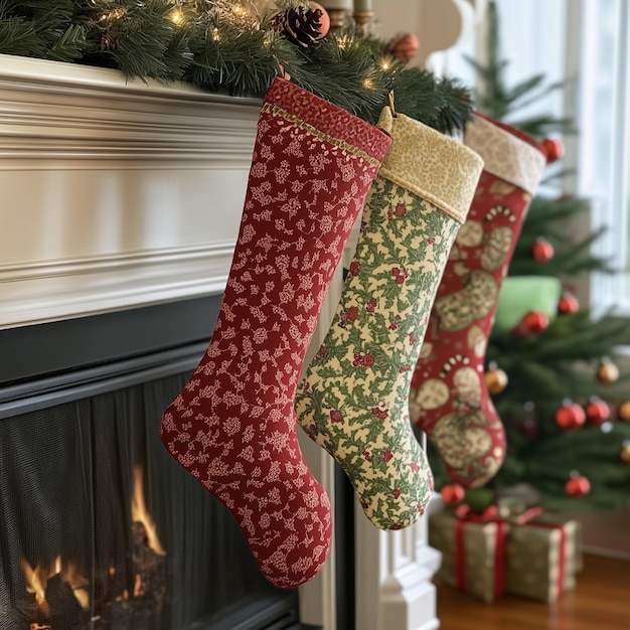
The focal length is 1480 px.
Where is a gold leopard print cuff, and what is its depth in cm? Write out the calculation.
Location: (430, 164)
Endpoints: (378, 120), (471, 200)
Span in pixels = √((471 - 378)² + (200 - 120)²) = 123 px
True span ≈ 13.4 cm
Distance from the camera = focal length · true span / span in pixels = 1480 · 13.4 / 123 = 161.2 cm
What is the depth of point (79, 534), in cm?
160.8
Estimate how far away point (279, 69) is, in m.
1.544
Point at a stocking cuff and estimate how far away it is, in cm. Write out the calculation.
Location: (326, 121)
Endpoints: (268, 91), (386, 151)
Span in pixels = √((386 - 268)² + (151 - 91)²) = 132 px
True span ≈ 13.4 cm
Distance from the camera = focal length · true span / span in pixels = 1480 · 13.4 / 132 = 150.2 cm
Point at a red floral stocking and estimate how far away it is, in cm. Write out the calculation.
Location: (274, 328)
Endpoints: (262, 570), (310, 95)
Span in pixels = √((310 - 262)² + (570 - 95)²) = 477 px
True span ≈ 49.2 cm
Distance from the camera = focal length · true span / span in pixels = 1480 · 49.2 / 477 = 152.7 cm
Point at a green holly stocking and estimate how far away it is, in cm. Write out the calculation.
Location: (389, 322)
Endpoints: (365, 512), (423, 126)
Span in pixels = √((423 - 365)² + (512 - 126)²) = 390 px
True span ≈ 42.6 cm
Distance from the camera = focal length · true span / span in pixels = 1480 · 42.6 / 390 = 161.7 cm
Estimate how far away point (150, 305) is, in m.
1.627
